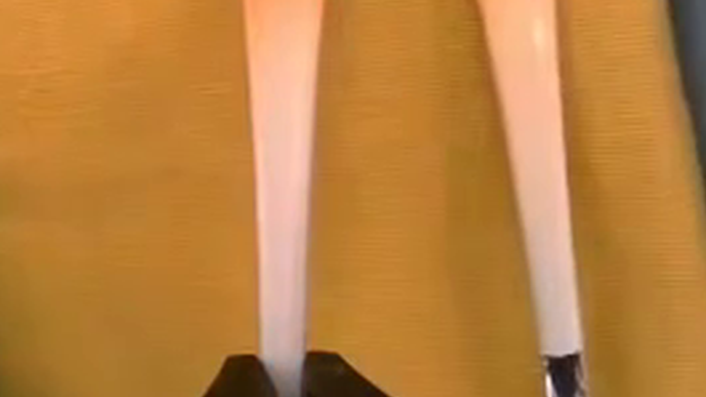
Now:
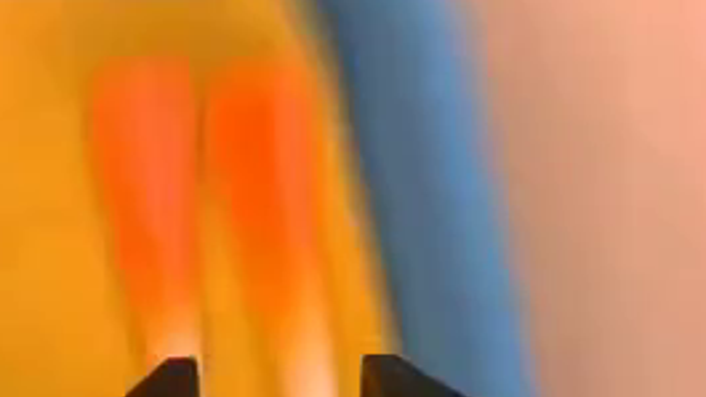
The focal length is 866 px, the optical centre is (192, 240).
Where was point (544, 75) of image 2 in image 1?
out of view
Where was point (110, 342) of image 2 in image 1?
out of view
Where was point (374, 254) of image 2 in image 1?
out of view
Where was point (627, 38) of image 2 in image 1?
out of view
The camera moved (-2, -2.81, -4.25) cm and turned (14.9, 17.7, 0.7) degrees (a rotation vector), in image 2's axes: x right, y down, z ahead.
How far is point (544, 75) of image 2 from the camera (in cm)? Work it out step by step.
In image 1: out of view, so can't triangulate
Estimated depth ≈ 19.3 cm
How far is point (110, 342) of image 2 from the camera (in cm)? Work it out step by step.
In image 1: out of view, so can't triangulate
Estimated depth ≈ 16.6 cm
